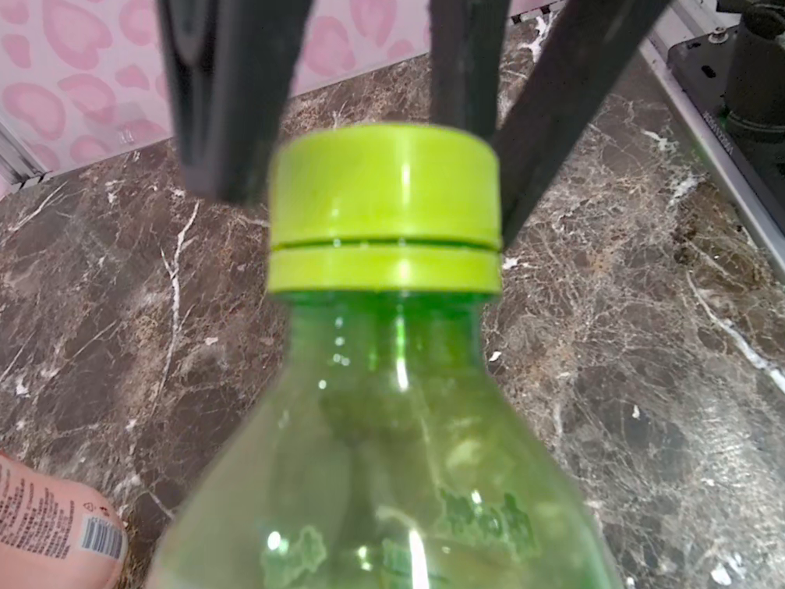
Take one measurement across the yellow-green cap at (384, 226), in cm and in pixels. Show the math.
Actual size ≈ 1.7 cm
Edges: (384, 289), (386, 124)
Size in the image = sqrt((386 - 384)^2 + (289 - 124)^2) = 165 px
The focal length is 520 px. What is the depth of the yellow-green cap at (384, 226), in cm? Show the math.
Distance from the camera = focal length * actual size / size in the image = 520 * 1.7 / 165 = 5.4 cm
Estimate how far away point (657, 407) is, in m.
0.27
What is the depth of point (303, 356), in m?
0.06
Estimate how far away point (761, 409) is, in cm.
25.6
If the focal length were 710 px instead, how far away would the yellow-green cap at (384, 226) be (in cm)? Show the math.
Distance from the camera = focal length * actual size / size in the image = 710 * 1.7 / 165 = 7.3 cm
